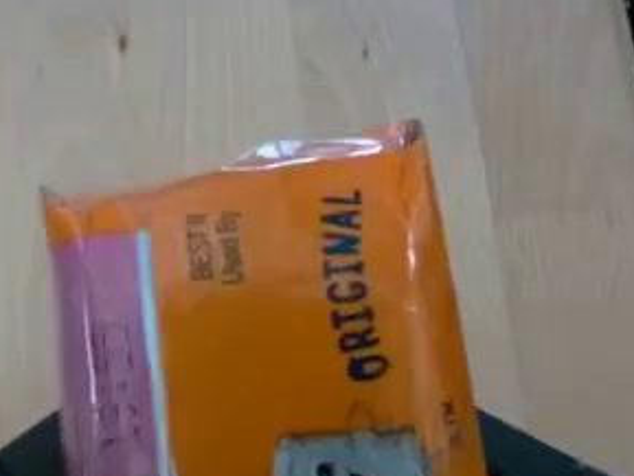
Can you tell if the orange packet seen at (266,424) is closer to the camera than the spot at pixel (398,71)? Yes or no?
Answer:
yes
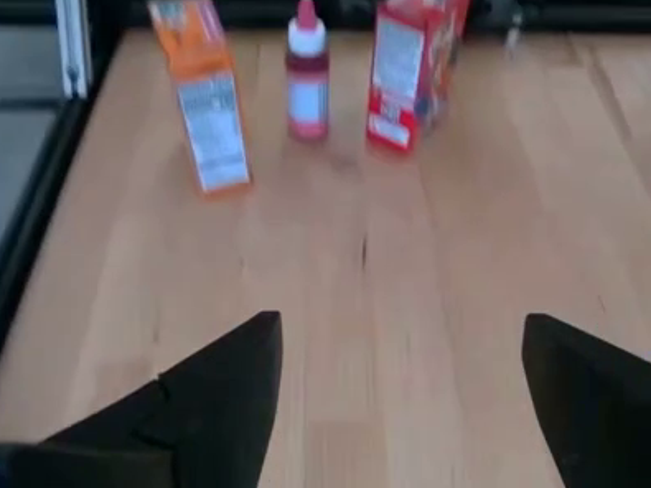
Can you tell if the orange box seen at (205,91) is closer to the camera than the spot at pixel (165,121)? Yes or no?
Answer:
yes
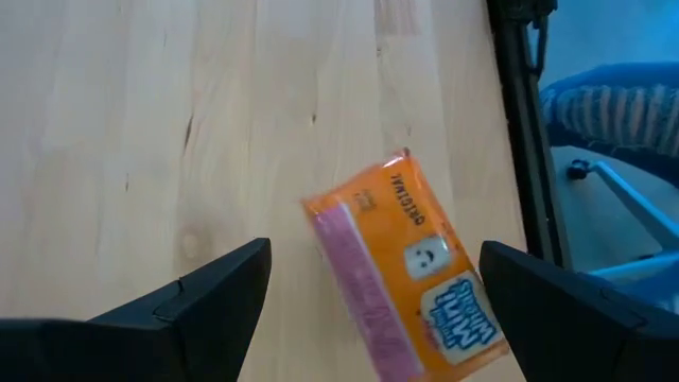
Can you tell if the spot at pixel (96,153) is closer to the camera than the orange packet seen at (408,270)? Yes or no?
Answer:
no
